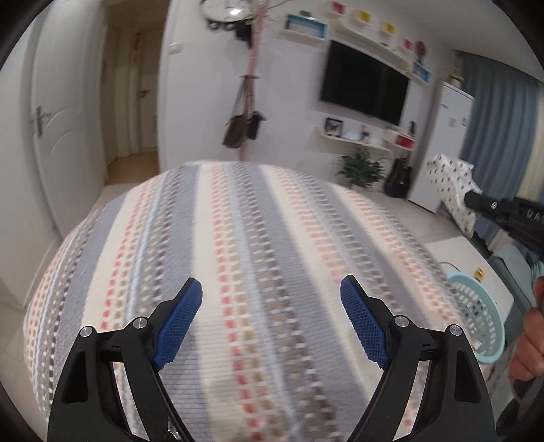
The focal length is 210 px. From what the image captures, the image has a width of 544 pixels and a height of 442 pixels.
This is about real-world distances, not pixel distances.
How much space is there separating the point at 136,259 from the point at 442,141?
2.801 m

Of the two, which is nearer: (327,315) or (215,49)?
(327,315)

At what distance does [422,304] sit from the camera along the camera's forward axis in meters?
0.201

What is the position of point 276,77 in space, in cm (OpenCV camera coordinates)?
(3.3, -119.3, 138.6)

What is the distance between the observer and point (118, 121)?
82.03 inches

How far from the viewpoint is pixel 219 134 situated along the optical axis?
5.140 feet

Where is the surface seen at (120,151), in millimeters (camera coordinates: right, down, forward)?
(-2229, -1083, 2347)

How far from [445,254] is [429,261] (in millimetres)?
931

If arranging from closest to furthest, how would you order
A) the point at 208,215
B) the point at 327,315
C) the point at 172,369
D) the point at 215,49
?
the point at 172,369, the point at 327,315, the point at 208,215, the point at 215,49

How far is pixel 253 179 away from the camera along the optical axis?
37.2cm

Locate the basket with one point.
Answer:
(476, 306)

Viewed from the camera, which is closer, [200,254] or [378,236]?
[200,254]

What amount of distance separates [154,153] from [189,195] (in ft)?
9.339

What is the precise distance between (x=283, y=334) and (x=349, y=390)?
8.1 cm

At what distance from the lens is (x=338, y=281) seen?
0.727ft

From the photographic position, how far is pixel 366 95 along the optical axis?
155.1 centimetres

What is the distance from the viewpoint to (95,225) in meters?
0.224

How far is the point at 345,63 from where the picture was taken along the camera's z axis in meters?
1.334
